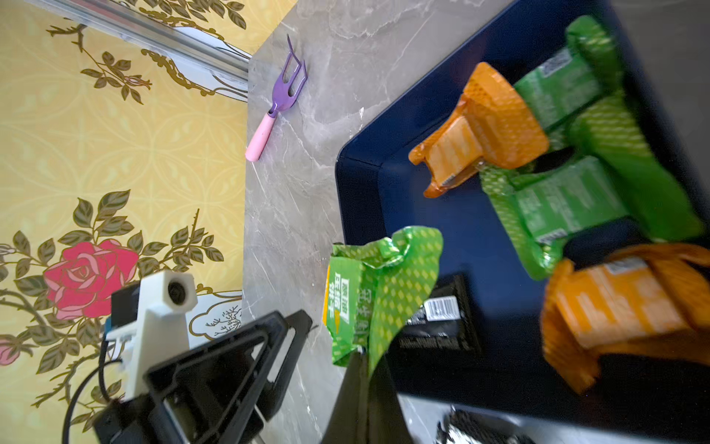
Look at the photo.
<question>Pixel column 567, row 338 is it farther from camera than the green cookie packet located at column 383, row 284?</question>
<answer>yes</answer>
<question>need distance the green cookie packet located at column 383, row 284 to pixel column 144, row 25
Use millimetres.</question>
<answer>686 millimetres</answer>
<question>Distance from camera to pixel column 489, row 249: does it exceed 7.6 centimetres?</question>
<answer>yes</answer>
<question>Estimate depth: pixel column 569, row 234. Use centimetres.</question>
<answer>13.7 centimetres</answer>
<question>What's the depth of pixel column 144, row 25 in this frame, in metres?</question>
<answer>0.478 metres</answer>
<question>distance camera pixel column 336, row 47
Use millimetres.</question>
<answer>326 millimetres</answer>
